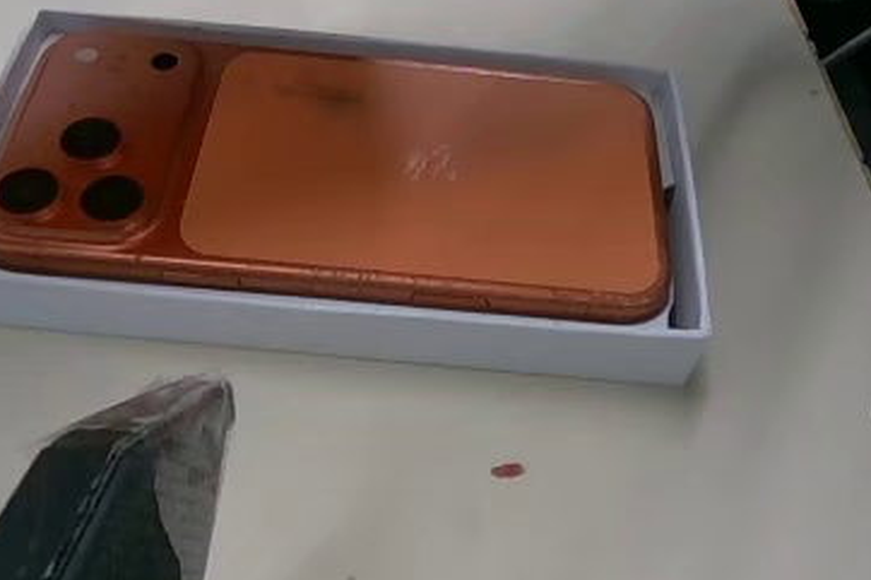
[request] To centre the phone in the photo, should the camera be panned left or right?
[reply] left
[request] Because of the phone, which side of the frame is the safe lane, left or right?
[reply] right
